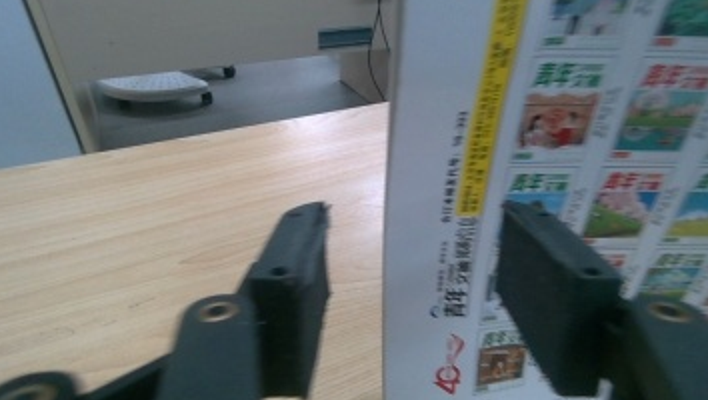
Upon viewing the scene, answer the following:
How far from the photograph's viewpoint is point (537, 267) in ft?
0.266

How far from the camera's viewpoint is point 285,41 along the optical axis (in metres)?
1.415

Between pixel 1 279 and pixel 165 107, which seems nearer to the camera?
pixel 1 279

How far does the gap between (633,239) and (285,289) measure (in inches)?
5.39

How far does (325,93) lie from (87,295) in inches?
67.01

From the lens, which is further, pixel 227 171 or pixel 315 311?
pixel 227 171

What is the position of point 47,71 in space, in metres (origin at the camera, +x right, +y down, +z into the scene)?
(-0.786, -0.331, 1.134)

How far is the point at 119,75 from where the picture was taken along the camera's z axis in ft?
4.132

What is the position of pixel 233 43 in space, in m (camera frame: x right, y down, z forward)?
(-0.370, -0.483, 1.352)

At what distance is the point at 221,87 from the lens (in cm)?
187.6

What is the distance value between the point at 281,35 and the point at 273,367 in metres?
1.452

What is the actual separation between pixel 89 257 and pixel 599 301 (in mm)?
302

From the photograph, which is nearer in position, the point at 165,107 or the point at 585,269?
the point at 585,269

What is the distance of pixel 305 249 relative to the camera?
0.268 feet

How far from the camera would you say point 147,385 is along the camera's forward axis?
0.210ft

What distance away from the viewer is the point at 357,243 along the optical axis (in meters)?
0.307

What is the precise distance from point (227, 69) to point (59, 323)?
1.872m

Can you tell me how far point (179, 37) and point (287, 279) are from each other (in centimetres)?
139.2

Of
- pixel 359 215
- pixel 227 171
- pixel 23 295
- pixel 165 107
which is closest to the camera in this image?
pixel 23 295

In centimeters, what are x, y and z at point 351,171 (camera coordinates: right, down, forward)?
(-0.2, -2.6, 38.6)

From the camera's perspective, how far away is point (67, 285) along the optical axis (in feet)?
0.865

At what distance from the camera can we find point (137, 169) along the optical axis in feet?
1.221

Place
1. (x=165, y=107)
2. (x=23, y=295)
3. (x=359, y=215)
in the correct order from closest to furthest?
(x=23, y=295) → (x=359, y=215) → (x=165, y=107)
